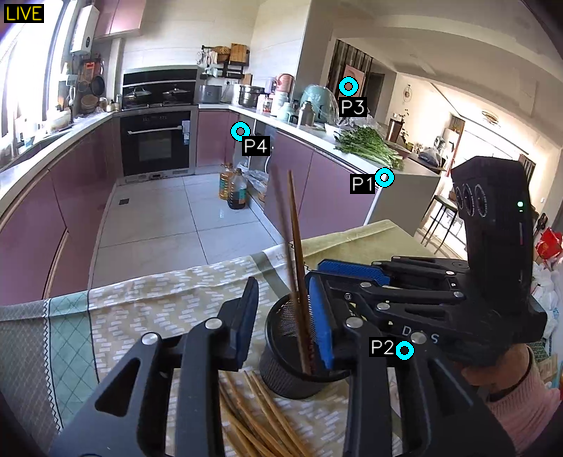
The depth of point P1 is 0.67 m.
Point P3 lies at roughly 2.96 m from the camera.
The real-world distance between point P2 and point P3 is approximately 3.90 m.
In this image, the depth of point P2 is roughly 0.06 m.
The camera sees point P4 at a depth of 1.83 m.
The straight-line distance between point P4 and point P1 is 1.54 m.
